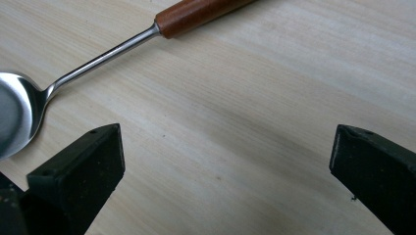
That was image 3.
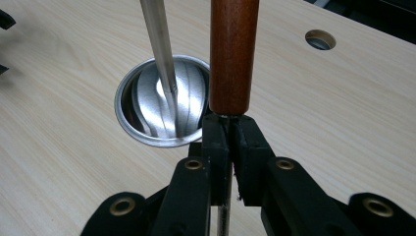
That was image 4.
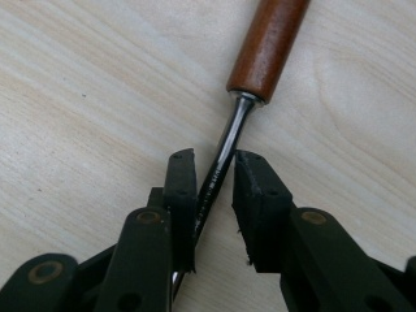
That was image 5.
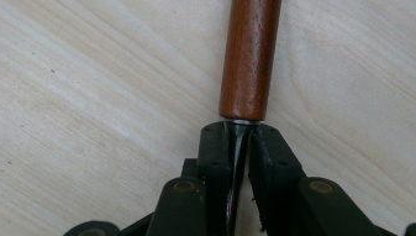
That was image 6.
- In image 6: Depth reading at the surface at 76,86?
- 11.4 cm
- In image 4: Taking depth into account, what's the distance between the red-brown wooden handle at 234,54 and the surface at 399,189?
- 27.3 cm
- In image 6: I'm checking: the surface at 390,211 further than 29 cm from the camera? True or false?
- false
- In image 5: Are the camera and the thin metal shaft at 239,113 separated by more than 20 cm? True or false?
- false
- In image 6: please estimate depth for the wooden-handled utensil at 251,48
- 8.2 cm
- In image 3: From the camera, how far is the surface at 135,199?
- 16.5 cm
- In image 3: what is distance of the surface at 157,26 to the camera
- 14.2 cm
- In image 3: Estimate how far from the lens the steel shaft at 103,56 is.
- 15.7 cm
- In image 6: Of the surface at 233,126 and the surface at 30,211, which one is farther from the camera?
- the surface at 30,211
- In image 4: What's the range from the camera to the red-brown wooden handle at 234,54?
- 8.2 cm
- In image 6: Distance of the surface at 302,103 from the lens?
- 11.4 cm
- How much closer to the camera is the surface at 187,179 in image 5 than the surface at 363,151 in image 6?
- 3.6 cm
